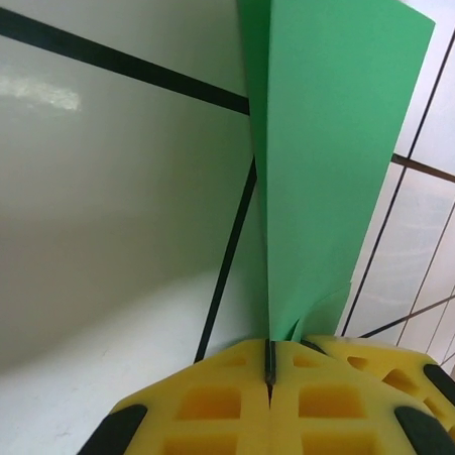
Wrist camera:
how much left or right till im lined up with the green paper located at (x=334, y=51)
right by 1.8 centimetres

Quick check: fingertips to the green paper located at (x=334, y=51), along the approach axis, how far?
5.5 centimetres

I want to point straight at the green paper located at (x=334, y=51). In my camera view, up or down?
up

